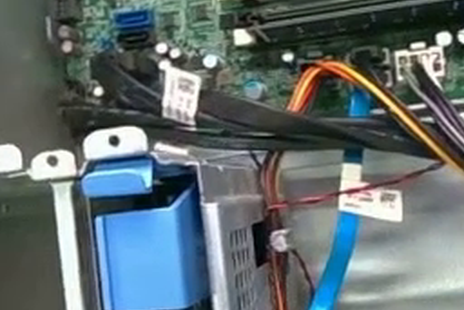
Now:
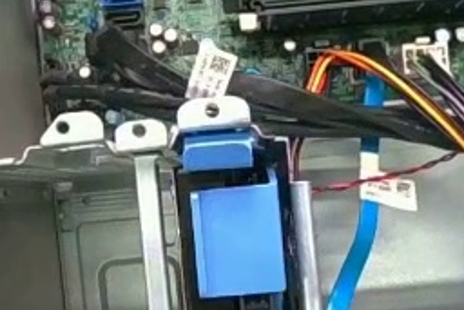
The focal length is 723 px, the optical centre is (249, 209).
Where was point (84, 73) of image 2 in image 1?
[98, 92]
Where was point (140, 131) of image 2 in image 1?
[53, 161]
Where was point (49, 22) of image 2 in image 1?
[67, 46]
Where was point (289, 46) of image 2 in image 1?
[287, 57]
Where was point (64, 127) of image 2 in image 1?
out of view
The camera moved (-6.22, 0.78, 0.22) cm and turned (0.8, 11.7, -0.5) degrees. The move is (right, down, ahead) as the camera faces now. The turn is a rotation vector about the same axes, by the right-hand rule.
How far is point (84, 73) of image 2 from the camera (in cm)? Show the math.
Match in image 1: (98, 92)
Lens distortion: small
Corrected for the turn = (98, 92) rotated by (-0.8, -11.7, 0.5) degrees = (-64, 93)
Shift in x = -64 - 84 = -148 px
Pixels from centre = -64 - 249 = -313 px
Depth = (focal length · move right - pixels from centre · move ahead) / shift = (723 · (-6.22) - (-313) · 0.22) / (-148) = (-4497.06 - (-68.86)) / (-148) = -4428.2 / (-148) = 29.9 cm
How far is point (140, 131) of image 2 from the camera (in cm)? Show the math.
Match in image 1: (53, 161)
Lens distortion: small
Corrected for the turn = (53, 161) rotated by (-0.8, -11.7, 0.5) degrees = (-117, 165)
Shift in x = -117 - 140 = -257 px
Pixels from centre = -117 - 249 = -366 px
Depth = (focal length · move right - pixels from centre · move ahead) / shift = (723 · (-6.22) - (-366) · 0.22) / (-257) = (-4497.06 - (-80.52)) / (-257) = -4416.54 / (-257) = 17.2 cm
